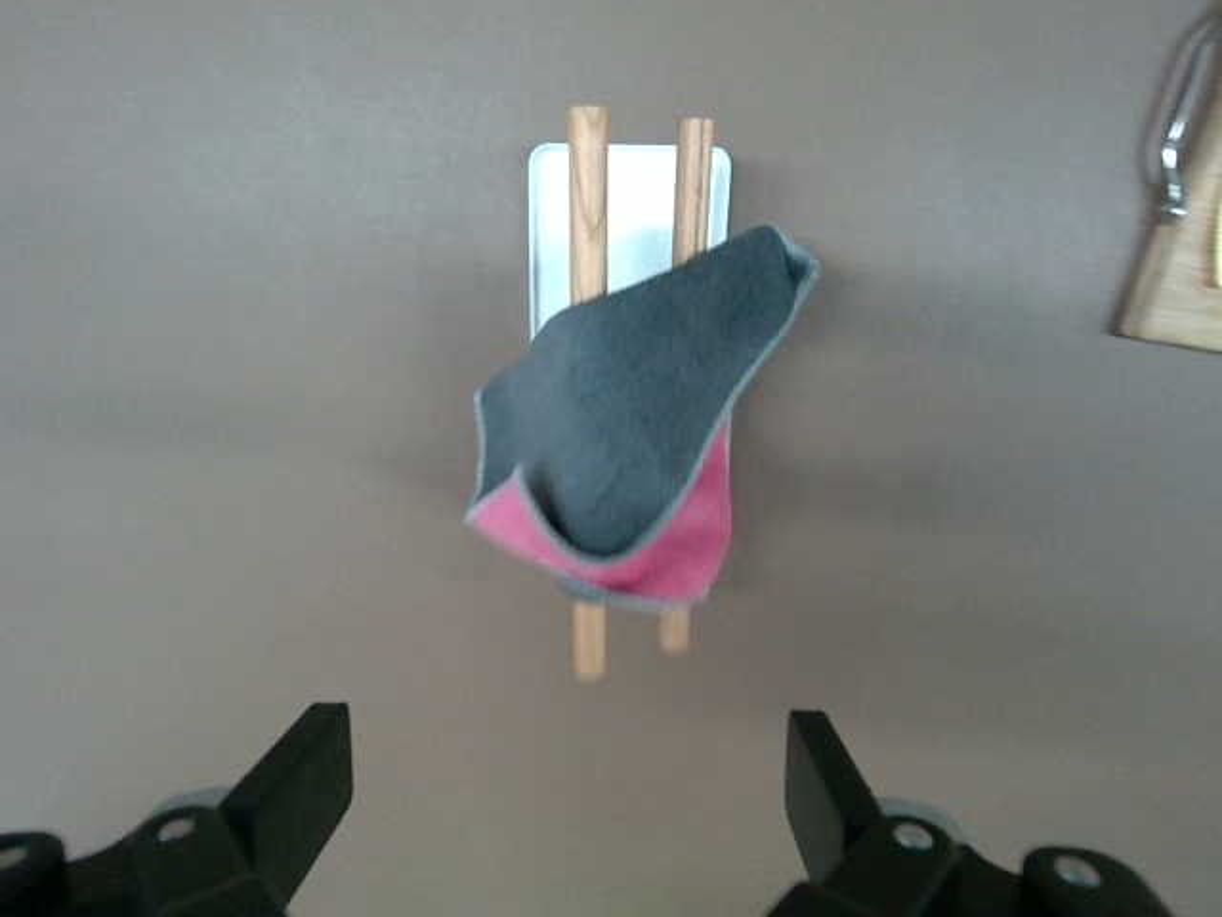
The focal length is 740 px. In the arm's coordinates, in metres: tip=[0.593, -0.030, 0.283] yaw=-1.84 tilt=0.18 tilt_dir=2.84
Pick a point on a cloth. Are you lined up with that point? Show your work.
Cloth: at (640, 413)
Spot straight below the gripper: (594, 520)
Error right in the image: about 0.020 m
Error up in the image: about 0.044 m
Image right, in the arm's axes = (cos(yaw), sin(yaw)) = (cos(-1.84), sin(-1.84)) = (-0.266, -0.964)
Image up, in the arm's axes = (-sin(yaw), cos(yaw)) = (0.964, -0.266)
Move = error right * image right + error up * image up = 0.020 * (-0.266, -0.964) + 0.044 * (0.964, -0.266) = (0.037, -0.031) m
Target = tip + move = (0.593, -0.030) + (0.037, -0.031) = (0.630, -0.061) m
Length of the move = sqrt(0.037^2 + (-0.031)^2) = 0.048 m
Lined up (within 0.02 m)? 0.048 >= 0.02, so no
